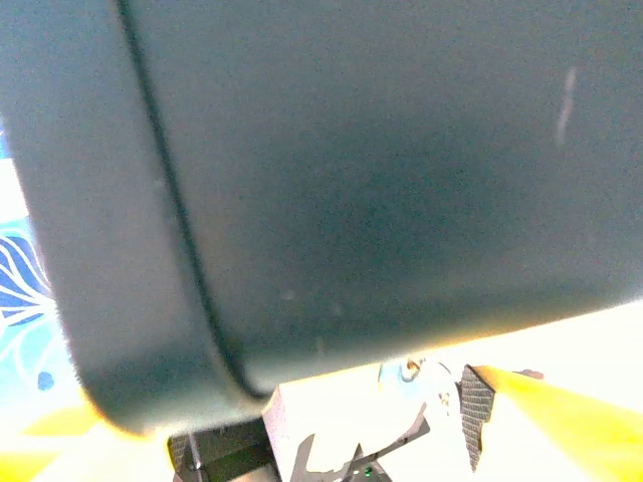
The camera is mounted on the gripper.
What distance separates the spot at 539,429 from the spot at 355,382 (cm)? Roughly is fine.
5 centimetres

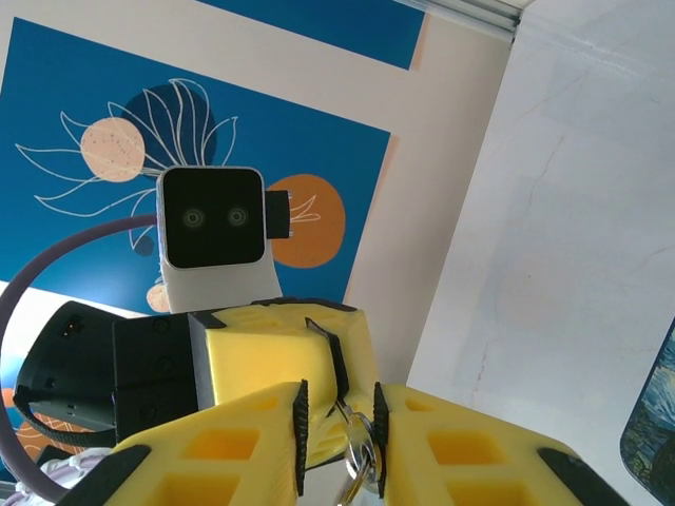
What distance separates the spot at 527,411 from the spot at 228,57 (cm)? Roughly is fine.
65 centimetres

